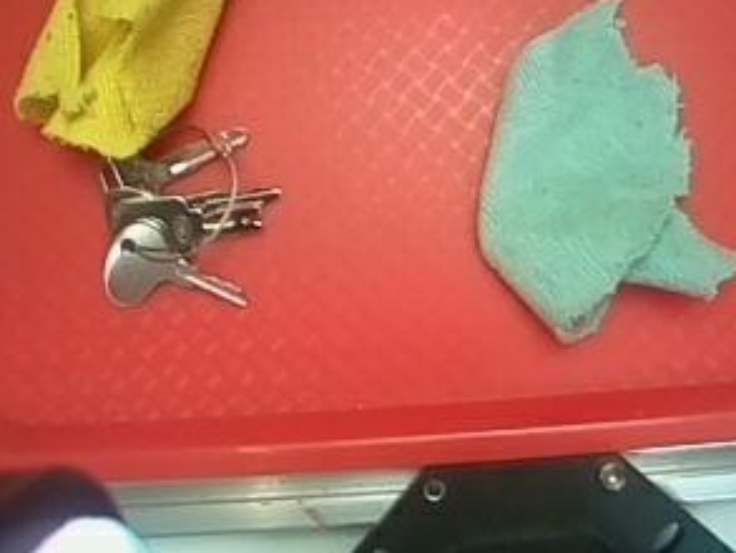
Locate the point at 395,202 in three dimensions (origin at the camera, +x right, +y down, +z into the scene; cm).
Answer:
(1.0, -2.7, 30.2)

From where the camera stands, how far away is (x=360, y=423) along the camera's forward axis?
29.5cm

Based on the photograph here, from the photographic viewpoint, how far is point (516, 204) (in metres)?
0.287

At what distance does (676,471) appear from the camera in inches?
11.35

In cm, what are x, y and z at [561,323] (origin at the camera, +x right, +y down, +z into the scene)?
(6.6, 1.6, 28.1)

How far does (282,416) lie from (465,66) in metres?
0.143

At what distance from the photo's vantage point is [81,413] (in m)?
0.312

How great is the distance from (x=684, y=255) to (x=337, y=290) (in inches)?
4.87

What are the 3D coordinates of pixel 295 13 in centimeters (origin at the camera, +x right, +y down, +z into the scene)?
(-2.8, -9.8, 30.9)

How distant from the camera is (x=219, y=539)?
0.306m

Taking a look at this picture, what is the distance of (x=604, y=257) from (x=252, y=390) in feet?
0.437

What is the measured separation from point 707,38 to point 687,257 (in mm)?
85

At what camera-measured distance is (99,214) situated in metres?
0.314

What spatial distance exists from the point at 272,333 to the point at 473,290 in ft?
0.242

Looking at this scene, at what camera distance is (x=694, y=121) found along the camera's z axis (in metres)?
0.293

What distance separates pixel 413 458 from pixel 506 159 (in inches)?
4.27

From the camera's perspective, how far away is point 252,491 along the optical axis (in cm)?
30.4

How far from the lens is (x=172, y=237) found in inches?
12.07
